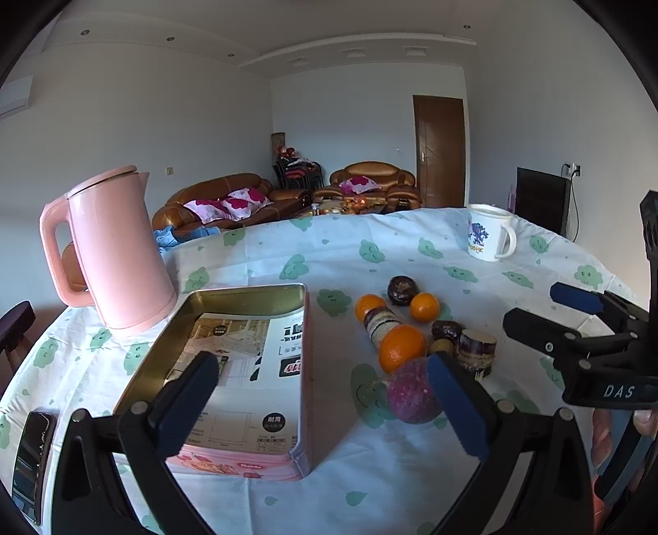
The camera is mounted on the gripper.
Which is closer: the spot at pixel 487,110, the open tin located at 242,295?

the open tin located at 242,295

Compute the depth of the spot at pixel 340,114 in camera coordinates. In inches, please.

144.4 in

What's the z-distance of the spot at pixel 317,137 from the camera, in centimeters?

396.9 cm

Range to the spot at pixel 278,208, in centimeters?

293.8 cm

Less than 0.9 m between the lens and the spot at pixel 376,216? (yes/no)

yes

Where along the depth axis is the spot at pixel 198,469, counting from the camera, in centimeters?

12.9 cm

